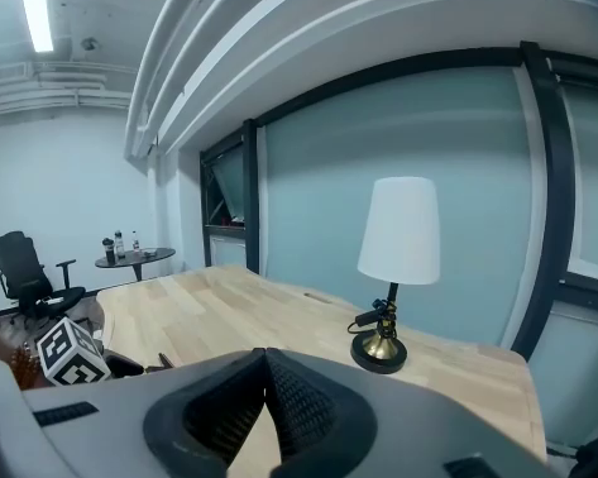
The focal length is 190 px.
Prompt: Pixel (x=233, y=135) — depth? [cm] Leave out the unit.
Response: 148

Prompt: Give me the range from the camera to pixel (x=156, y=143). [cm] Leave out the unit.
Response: 191

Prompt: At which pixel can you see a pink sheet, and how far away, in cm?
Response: pink sheet not found

